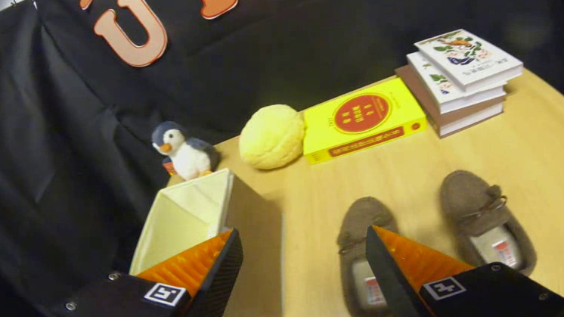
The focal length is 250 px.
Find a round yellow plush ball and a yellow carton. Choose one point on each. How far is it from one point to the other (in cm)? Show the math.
Round yellow plush ball: pixel (274, 132), depth ≈ 50.2 cm
Yellow carton: pixel (371, 116), depth ≈ 49.5 cm
Gap across the image ≈ 20.3 cm
Depth gap = 50.2 − 49.5 = 0.7 cm
Straight-line distance = √(gap across the image² + depth gap²) = √(20.3² + 0.7²) = 20.3 cm
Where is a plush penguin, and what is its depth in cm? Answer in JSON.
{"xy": [193, 154], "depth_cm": 61.9}
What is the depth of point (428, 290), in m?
0.06
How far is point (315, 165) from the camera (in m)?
0.52
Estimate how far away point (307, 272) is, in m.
0.32
